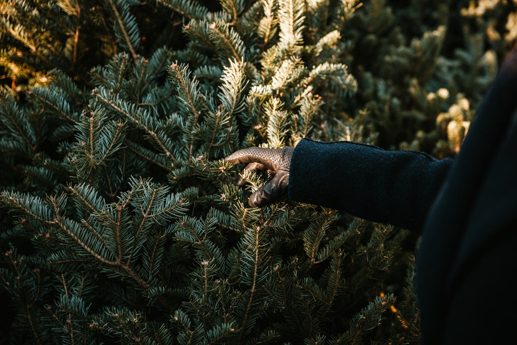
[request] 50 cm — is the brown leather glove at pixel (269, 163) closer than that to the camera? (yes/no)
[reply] No.
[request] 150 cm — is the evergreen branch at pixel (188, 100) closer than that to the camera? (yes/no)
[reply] Yes.
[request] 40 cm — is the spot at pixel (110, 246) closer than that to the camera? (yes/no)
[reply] No.
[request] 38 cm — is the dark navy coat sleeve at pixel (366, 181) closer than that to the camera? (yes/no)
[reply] No.
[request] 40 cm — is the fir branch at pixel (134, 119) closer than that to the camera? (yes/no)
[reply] No.
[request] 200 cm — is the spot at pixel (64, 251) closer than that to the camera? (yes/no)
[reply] Yes.
